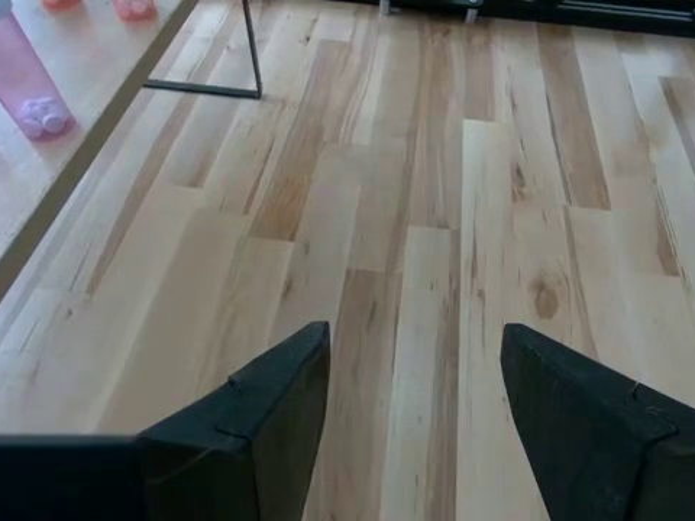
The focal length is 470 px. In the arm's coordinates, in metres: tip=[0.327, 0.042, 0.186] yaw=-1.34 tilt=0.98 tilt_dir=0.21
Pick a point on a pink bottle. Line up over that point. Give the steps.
Pink bottle: at (18, 80)
Spot straight below the gripper: (388, 502)
Offset right in the image ≈ -0.167 m
Offset up in the image ≈ 0.133 m
Image right, in the arm's axes = (cos(yaw), sin(yaw)) = (cos(-1.34), sin(-1.34)) = (0.229, -0.973)
Image up, in the arm's axes = (-sin(yaw), cos(yaw)) = (0.973, 0.229)
Move = offset right * image right + offset up * image up = -0.167 * (0.229, -0.973) + 0.133 * (0.973, 0.229) = (0.091, 0.193) m
New position = tip + move = (0.327, 0.042) + (0.091, 0.193) = (0.418, 0.235) m
Distance to move = sqrt(0.091^2 + 0.193^2) = 0.213 m
Lined up before the move (within 0.02 m)? 0.213 >= 0.02, so no
